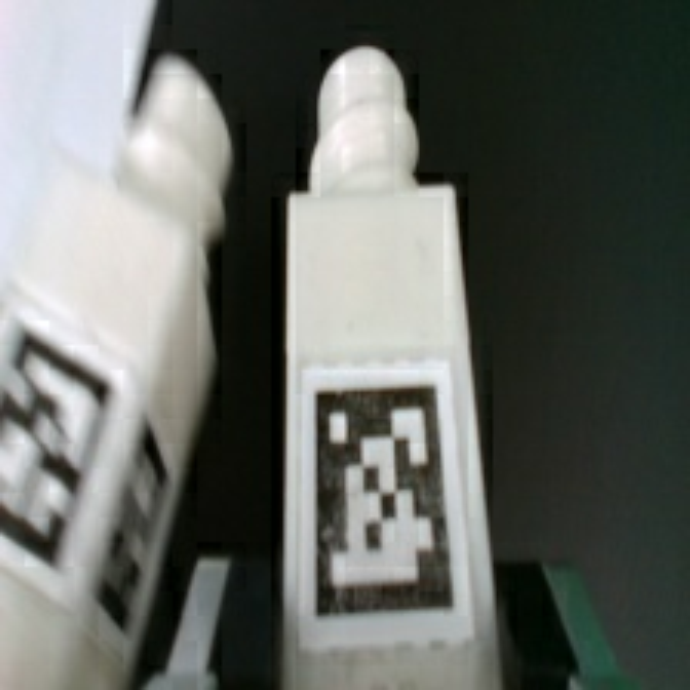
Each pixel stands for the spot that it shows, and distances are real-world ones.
- How far apart, point to point, are the spot at pixel (645, 648) and the spot at pixel (534, 247)?
- 6.7 centimeters
- Between the spot at pixel (546, 540) and the spot at pixel (235, 35), what's closest to the camera?
- the spot at pixel (546, 540)
- How far is the spot at pixel (596, 41) away from the spot at pixel (235, 35)?
- 12.7 centimeters
- From the camera's point of view, is the spot at pixel (596, 41) or the spot at pixel (645, 648) farther away?
- the spot at pixel (596, 41)
